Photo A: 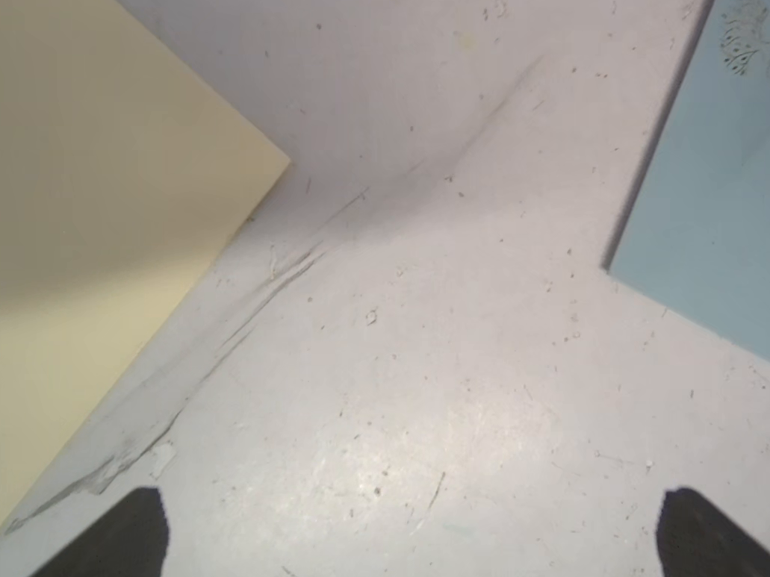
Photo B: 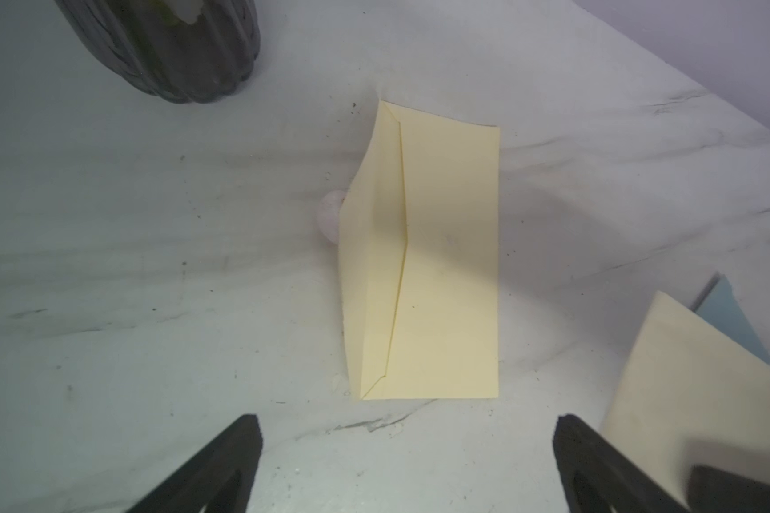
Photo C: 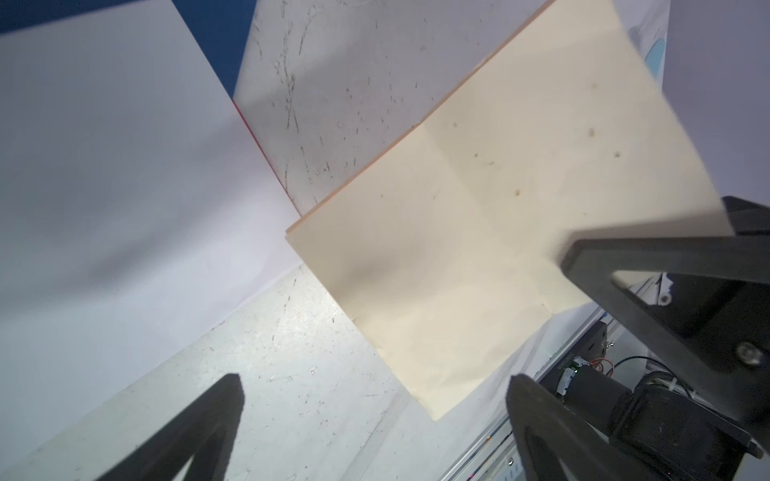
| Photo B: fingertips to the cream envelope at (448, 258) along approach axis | 0.161 meters |
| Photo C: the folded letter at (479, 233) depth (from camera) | 0.120 meters |
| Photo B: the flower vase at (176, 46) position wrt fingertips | left 0.134 meters; up 0.114 meters; forward 0.143 meters |
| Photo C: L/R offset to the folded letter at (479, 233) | right 0.045 meters |
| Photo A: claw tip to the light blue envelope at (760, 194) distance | 0.209 meters |
